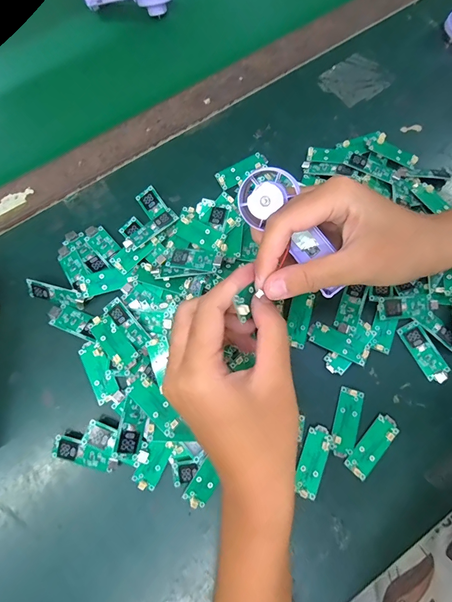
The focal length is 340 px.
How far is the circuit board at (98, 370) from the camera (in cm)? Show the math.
Endpoints: (89, 342), (114, 404)
True size ~ 5.4 cm
Size in pixels = sqrt((114 - 89)**2 + (404 - 342)**2) = 67 px
Distance = focal length * true size / size in pixels = 340 * 5.4 / 67 = 27.4 cm
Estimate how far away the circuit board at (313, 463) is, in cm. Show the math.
Endpoints: (323, 426), (301, 497)
True size ~ 5.8 cm
Size in pixels = sqrt((323 - 301)**2 + (497 - 426)**2) = 74 px
Distance = focal length * true size / size in pixels = 340 * 5.8 / 74 = 26.6 cm
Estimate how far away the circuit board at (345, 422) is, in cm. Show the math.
Endpoints: (353, 388), (339, 457)
True size ~ 5.6 cm
Size in pixels = sqrt((353 - 339)**2 + (457 - 388)**2) = 70 px
Distance = focal length * true size / size in pixels = 340 * 5.6 / 70 = 27.2 cm
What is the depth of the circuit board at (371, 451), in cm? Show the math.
Endpoints: (393, 419), (353, 474)
True size ~ 5.4 cm
Size in pixels = sqrt((393 - 353)**2 + (474 - 419)**2) = 68 px
Distance = focal length * true size / size in pixels = 340 * 5.4 / 68 = 27.0 cm
